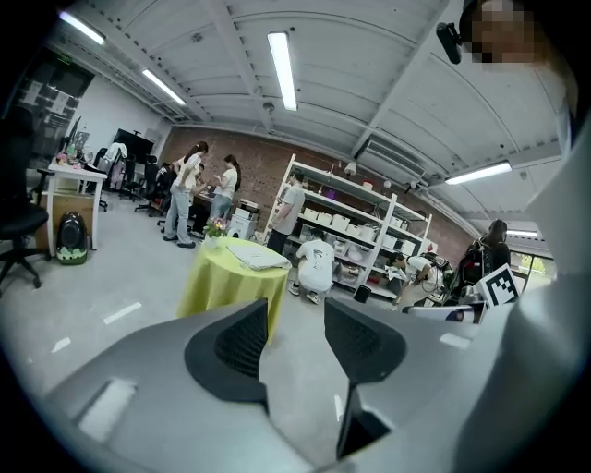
Is it the case that the bag located at <251, 257> lies farther from the camera than point <406, 230>?
Answer:
Nope.
What's the range from the camera to point <245, 298> in cm? A rough figure will do.
Answer:
About 52 cm.
Could you check which is nearer to the camera, the distant table located at <227, 286> or point <282, 315>?
Answer:
The distant table located at <227, 286>.
what depth is point <202, 115> at
Give it in cm. A rough figure will do.
Answer:
About 253 cm.
Report the point-to-point distance between the bag located at <251, 257> and the distant table located at <227, 286>. Give it in cm. A rough figure will do.
Answer:
About 20 cm.
